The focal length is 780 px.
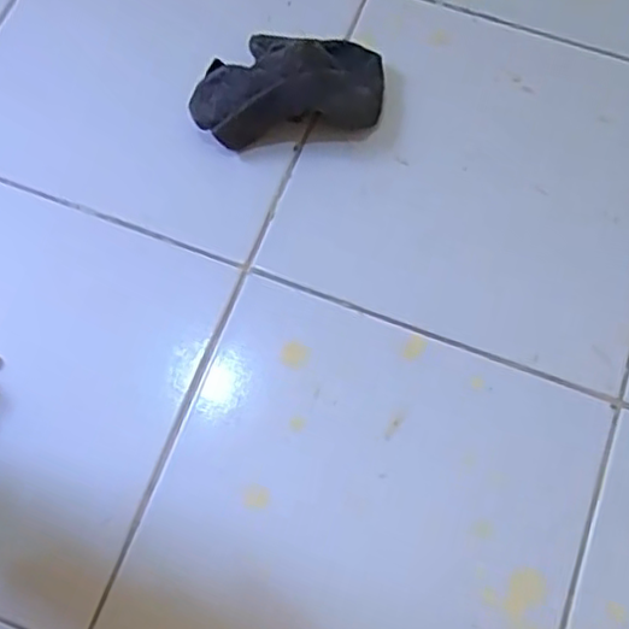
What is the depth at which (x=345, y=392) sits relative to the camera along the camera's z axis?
581 millimetres

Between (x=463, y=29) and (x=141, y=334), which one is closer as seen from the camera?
(x=141, y=334)

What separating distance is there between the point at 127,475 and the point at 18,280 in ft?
0.605

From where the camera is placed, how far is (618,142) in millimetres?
652

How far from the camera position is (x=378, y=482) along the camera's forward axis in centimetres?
56.2

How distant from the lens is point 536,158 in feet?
2.111

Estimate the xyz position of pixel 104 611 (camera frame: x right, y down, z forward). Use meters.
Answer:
(-0.144, 0.202, 0.537)

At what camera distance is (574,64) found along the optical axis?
2.170 ft

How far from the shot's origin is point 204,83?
2.066 feet

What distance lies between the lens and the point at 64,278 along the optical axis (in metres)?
0.618

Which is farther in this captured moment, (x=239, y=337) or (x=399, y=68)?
(x=399, y=68)

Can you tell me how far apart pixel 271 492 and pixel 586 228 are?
1.058 ft

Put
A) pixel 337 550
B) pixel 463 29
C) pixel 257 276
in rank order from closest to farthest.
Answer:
pixel 337 550, pixel 257 276, pixel 463 29

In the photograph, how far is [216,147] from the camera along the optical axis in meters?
0.648

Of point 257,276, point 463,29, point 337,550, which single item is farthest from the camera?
point 463,29

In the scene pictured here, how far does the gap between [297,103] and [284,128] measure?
0.080 ft

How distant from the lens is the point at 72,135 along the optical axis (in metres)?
0.666

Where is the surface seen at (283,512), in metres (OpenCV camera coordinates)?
(-0.022, 0.140, 0.558)

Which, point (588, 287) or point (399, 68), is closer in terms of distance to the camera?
point (588, 287)

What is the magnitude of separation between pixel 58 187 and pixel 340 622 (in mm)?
401

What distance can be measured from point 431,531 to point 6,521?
0.302 m

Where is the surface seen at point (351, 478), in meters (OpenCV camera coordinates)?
(0.026, 0.117, 0.563)

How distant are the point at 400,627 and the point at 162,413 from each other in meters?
0.224
